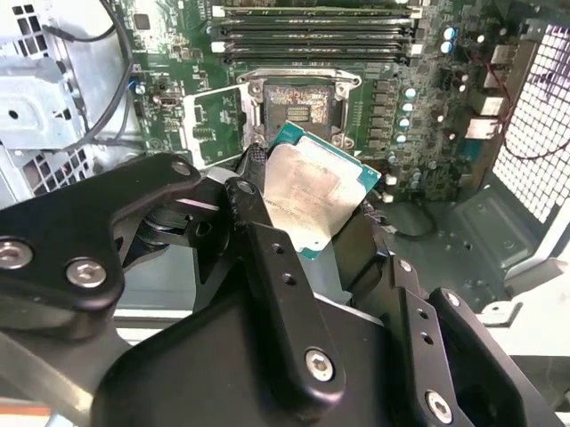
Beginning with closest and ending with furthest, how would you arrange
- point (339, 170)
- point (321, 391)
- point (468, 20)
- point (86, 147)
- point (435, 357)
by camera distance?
point (321, 391) → point (435, 357) → point (339, 170) → point (468, 20) → point (86, 147)

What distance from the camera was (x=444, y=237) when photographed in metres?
0.310

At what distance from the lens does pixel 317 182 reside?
0.462ft

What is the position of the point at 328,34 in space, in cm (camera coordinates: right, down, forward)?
(3.4, -13.6, 26.9)

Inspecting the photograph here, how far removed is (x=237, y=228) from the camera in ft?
0.309

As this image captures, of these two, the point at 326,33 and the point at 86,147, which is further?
the point at 86,147

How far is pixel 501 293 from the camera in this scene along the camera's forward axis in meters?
0.234

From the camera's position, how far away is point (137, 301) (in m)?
0.246

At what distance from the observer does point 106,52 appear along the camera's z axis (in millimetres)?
294

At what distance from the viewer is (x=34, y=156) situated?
27.2 centimetres

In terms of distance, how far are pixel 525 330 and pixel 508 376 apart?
0.199 metres

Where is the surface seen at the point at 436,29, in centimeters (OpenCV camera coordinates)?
(11.7, -13.9, 26.7)

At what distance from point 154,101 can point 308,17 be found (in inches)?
5.74

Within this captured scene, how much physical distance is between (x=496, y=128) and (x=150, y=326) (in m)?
0.303

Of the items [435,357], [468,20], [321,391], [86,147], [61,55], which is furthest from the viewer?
[86,147]

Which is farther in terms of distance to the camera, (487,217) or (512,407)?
(487,217)

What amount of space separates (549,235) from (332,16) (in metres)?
0.209

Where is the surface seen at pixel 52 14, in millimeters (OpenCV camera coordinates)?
(-184, -157, 277)

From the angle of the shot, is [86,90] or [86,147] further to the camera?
[86,147]

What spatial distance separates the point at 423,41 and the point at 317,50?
0.079 meters

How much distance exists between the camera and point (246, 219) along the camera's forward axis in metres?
0.096

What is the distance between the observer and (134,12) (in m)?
0.265

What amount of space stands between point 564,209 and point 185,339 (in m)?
0.229
